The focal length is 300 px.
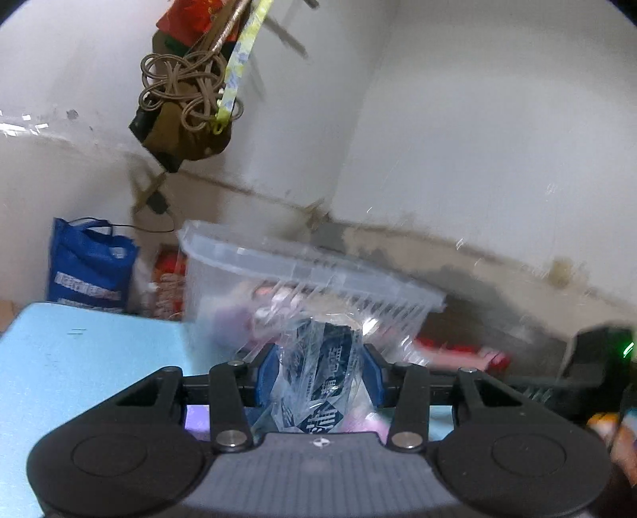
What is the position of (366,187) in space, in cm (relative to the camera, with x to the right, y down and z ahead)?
(23.2, -45.2, 135.8)

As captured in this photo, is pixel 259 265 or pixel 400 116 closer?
pixel 259 265

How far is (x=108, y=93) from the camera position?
548 millimetres

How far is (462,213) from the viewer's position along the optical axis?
1.093 meters

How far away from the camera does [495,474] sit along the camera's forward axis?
4.2 centimetres

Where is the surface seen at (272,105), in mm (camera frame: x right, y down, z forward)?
(-181, -698, 1016)

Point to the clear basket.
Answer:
[311,275]

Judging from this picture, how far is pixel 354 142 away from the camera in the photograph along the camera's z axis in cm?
141.4

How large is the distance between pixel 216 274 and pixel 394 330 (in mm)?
196

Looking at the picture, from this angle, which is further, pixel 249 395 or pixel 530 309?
pixel 530 309

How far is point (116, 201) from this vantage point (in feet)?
2.309

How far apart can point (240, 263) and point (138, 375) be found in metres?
0.143

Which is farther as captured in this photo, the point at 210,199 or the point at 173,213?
the point at 210,199

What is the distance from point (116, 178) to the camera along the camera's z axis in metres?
0.677

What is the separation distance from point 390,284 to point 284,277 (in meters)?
0.111

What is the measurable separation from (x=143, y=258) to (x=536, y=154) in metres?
1.534

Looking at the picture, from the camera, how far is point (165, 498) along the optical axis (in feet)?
0.123

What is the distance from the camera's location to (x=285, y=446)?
2.31 inches
